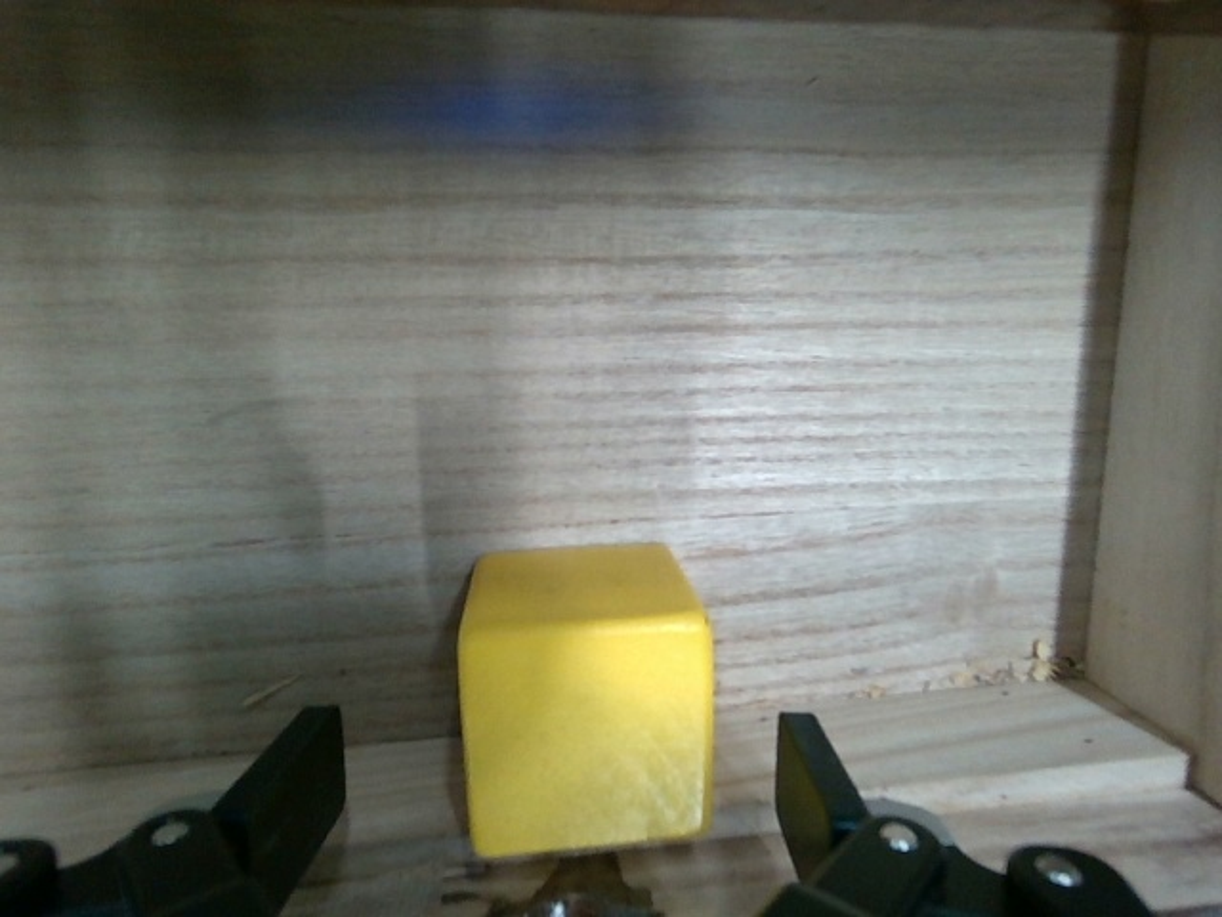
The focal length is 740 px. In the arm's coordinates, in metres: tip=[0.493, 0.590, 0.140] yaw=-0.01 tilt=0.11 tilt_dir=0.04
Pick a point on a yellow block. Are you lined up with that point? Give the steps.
Yellow block: pixel (585, 690)
Where the gripper would land: (567, 730)
Gap right in the picture ≈ 0.003 m
Gap up in the picture ≈ 0.017 m
Picture right, in the arm's axes = (cos(yaw), sin(yaw)) = (cos(-0.01), sin(-0.01)) = (1.000, -0.010)
Picture up, in the arm's axes = (-sin(yaw), cos(yaw)) = (0.010, 1.000)
Move = gap right × picture right + gap up × picture up = 0.003 × (1.000, -0.010) + 0.017 × (0.010, 1.000) = (0.003, 0.017) m
Goal = tip + move = (0.493, 0.590) + (0.003, 0.017) = (0.496, 0.607) m
Length of the move = √(0.003² + 0.017²) = 0.017 m
Lined up (within 0.02 m)? 0.017 < 0.02, so yes
